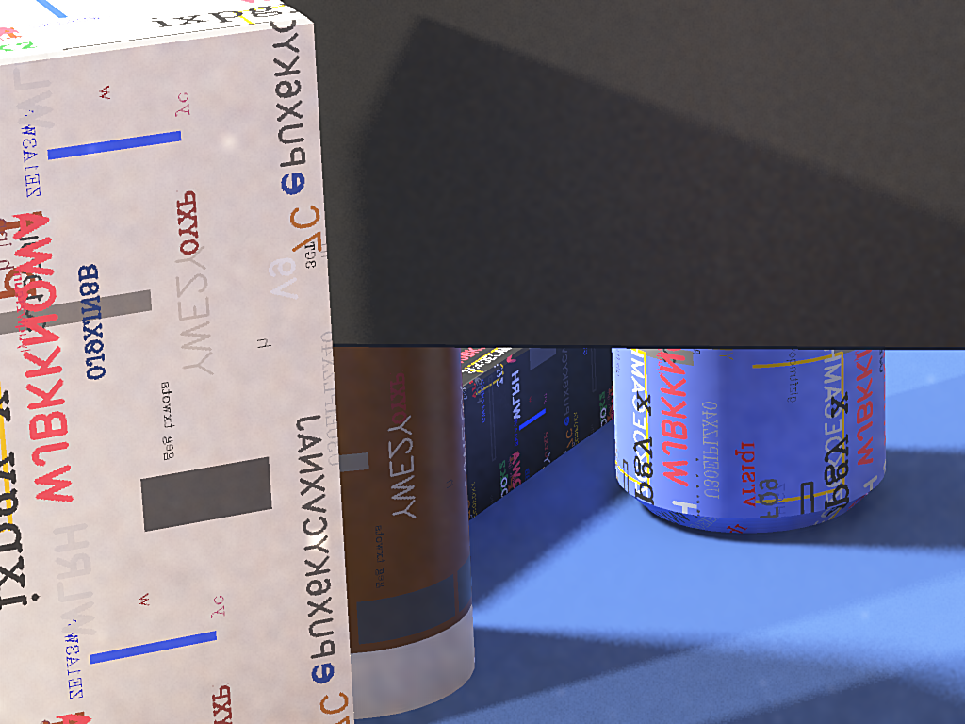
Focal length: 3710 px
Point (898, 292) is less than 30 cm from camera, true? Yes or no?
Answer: No.
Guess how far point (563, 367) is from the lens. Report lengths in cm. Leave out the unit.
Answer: 91.4
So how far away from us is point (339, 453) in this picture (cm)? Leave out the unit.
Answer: 75.8
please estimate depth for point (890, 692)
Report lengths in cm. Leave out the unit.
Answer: 77.9
